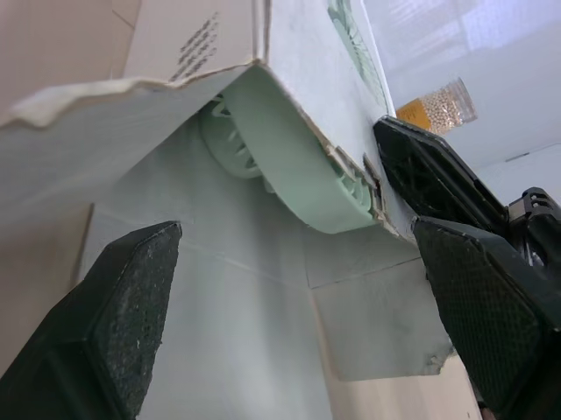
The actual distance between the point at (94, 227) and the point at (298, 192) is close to 3 inches.
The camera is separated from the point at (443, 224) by 3 inches.
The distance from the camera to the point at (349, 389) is 9 inches.
